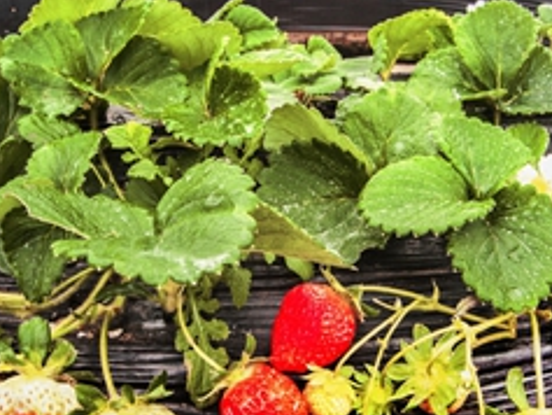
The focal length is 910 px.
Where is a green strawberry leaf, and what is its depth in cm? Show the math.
Pixel: (178, 229)
Opposite edges: (59, 252), (255, 201)
Size in pixels = √((255 − 59)² + (252 − 201)²) = 203 px
True size ≈ 6.2 cm
Depth = focal length × true size ÷ size in pixels = 910 × 6.2 ÷ 203 = 27.8 cm
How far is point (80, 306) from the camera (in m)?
0.352
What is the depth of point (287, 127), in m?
0.339
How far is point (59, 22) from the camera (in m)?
0.348
